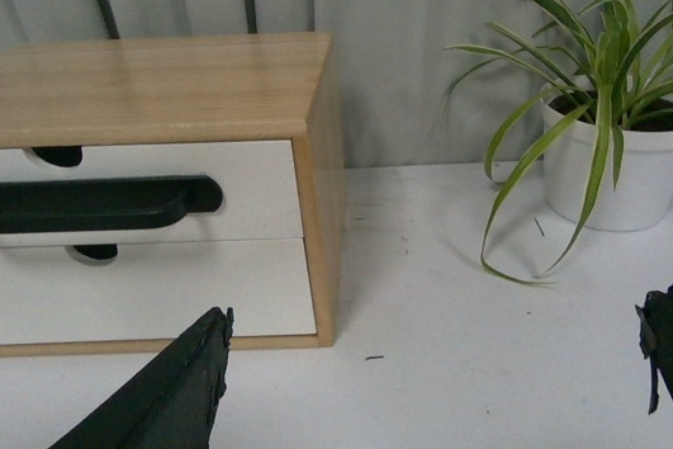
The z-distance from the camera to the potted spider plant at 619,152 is 17.7 inches.
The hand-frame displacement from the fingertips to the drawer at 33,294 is 11.0 inches left, 7.8 inches down and 9.0 inches forward.
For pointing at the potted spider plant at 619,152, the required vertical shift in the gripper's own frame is down.
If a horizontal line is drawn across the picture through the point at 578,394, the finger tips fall above it.
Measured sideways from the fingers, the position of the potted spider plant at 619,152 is 8.3 inches right.
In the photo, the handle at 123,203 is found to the left of the gripper.
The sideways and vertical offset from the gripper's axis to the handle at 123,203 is 6.9 inches left and 4.0 inches down.
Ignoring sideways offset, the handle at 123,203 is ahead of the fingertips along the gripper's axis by 8.2 inches.
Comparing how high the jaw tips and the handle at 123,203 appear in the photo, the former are lower.
